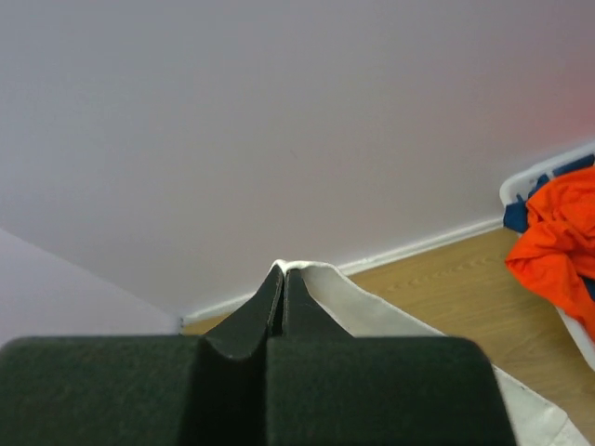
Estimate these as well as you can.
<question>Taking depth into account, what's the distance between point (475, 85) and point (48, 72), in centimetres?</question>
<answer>61.0 centimetres</answer>
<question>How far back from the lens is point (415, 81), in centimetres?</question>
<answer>50.6 centimetres</answer>
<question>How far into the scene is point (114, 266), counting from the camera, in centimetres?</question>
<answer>90.6 centimetres</answer>
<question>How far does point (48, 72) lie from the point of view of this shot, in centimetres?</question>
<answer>52.1 centimetres</answer>
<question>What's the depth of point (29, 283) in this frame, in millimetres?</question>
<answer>805 millimetres</answer>
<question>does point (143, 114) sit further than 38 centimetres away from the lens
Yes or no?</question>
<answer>yes</answer>
